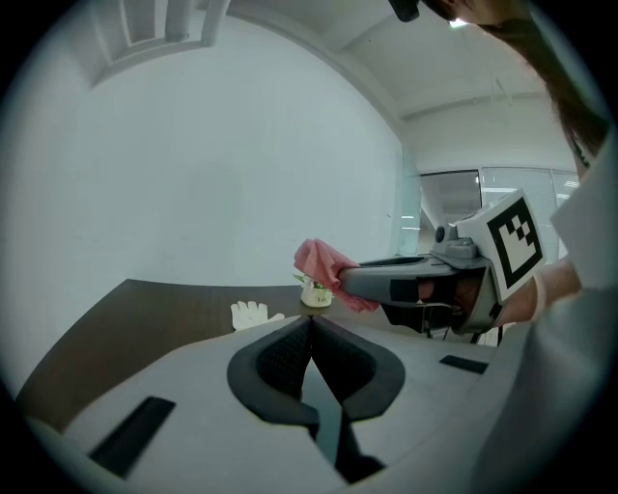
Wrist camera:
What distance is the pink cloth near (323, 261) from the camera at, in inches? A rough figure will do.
Approximately 6 in.
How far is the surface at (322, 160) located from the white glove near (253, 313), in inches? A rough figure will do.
Just about 36 in.
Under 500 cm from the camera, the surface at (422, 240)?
yes
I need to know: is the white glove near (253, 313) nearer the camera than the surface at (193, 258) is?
yes
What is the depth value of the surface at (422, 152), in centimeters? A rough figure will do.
It's roughly 193 cm from the lens.
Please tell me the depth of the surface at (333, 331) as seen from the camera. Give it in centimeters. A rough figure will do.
Close to 8 cm.
